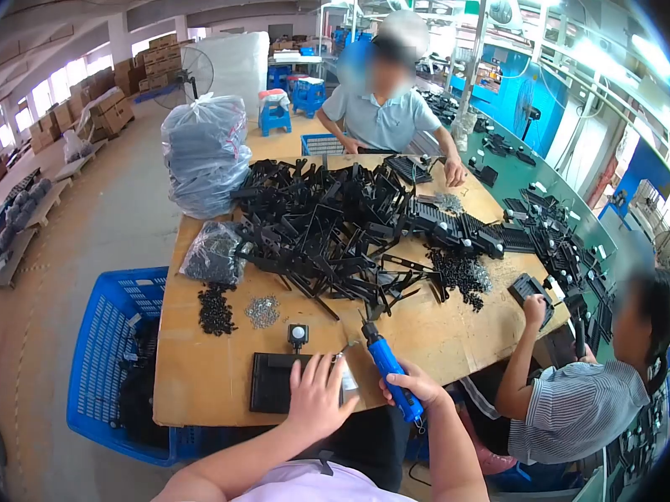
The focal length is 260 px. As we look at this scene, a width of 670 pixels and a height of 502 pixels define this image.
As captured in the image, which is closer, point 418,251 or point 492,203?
point 418,251

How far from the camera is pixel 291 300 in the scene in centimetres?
59.8

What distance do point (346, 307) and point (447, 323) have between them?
0.261 metres

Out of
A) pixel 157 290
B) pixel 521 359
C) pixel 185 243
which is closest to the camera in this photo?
pixel 521 359

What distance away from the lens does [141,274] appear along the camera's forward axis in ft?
2.277

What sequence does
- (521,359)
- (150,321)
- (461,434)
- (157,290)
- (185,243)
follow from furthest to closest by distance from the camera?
(150,321), (157,290), (185,243), (521,359), (461,434)

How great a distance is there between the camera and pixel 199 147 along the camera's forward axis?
567mm

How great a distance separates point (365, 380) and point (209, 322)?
368 millimetres

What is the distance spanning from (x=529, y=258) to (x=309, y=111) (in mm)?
3364

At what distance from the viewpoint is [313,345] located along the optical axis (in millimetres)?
522

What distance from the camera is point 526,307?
1.795ft

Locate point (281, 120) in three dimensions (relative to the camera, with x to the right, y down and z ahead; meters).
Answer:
(-0.633, -1.609, 2.837)

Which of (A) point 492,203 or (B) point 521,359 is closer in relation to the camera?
(B) point 521,359

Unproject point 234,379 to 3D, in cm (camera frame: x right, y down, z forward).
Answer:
(-20.2, 26.3, 45.1)

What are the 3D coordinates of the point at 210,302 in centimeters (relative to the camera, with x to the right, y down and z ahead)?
(-29.7, 12.4, 56.0)

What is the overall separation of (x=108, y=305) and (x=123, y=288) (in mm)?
97

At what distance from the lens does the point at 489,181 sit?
1099mm

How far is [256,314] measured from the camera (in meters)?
0.562

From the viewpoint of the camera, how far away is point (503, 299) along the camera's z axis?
2.104 ft

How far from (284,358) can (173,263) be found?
0.421m

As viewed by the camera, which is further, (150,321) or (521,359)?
(150,321)

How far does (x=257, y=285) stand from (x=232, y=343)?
0.161m

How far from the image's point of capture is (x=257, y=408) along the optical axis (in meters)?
0.406
